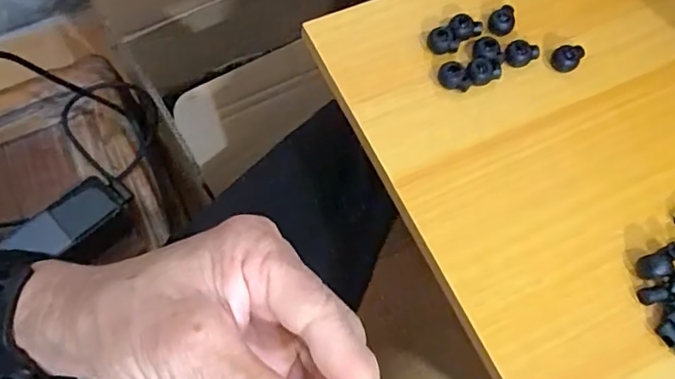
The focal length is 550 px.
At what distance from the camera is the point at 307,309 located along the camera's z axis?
185 millimetres

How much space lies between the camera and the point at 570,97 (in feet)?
1.19

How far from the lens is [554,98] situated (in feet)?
1.19

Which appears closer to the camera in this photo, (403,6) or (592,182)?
(592,182)

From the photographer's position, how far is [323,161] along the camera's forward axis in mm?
483

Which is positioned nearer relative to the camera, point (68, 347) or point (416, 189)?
point (68, 347)

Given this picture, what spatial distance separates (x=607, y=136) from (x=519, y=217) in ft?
0.28

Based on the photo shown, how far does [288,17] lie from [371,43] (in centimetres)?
55.7

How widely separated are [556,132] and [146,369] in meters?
0.28

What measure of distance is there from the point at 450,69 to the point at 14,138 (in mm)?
522

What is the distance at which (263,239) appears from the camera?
0.20m

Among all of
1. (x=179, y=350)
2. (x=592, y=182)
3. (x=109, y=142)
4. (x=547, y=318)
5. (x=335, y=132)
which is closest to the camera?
(x=179, y=350)

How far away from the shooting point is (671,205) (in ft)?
1.11

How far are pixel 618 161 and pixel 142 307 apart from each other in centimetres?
29.5

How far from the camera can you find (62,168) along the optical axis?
618 mm

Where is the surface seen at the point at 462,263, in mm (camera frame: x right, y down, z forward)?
(71, 42, 314)

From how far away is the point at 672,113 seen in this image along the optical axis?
14.33 inches

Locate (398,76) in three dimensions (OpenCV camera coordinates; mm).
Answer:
(40, -74, 363)

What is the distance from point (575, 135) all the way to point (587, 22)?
0.09 m

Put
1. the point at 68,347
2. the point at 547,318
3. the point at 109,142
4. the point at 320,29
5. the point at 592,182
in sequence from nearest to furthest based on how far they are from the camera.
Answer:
the point at 68,347
the point at 547,318
the point at 592,182
the point at 320,29
the point at 109,142

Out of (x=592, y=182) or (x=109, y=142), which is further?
(x=109, y=142)

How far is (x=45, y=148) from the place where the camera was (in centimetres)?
62.5

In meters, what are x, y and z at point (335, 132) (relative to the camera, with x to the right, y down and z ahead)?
(-0.002, -0.050, 0.480)
